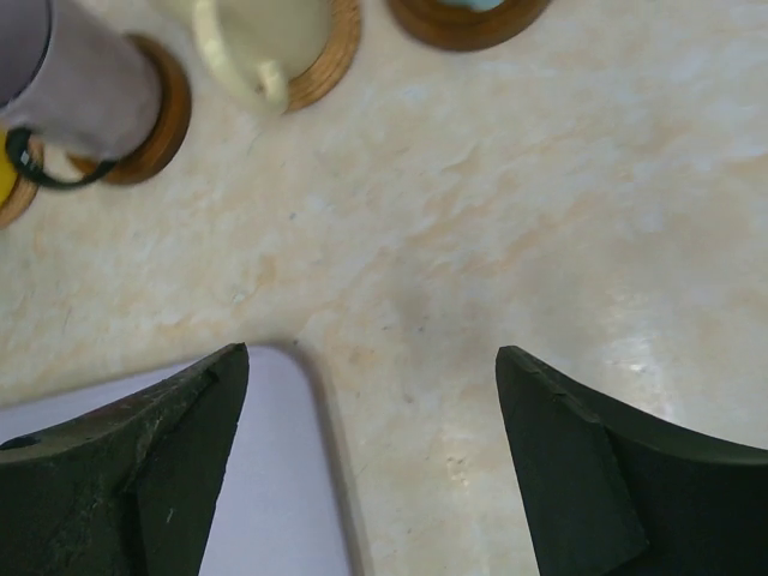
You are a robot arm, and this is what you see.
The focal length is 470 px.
- the tan woven coaster at column 329, row 69 lateral offset from jaws: Left: 3.0 cm.
- range to the dark brown coaster at column 447, row 27 from gripper tips: 21.4 cm.
- axial distance tip to the tan woven coaster at column 329, row 69: 21.5 cm.
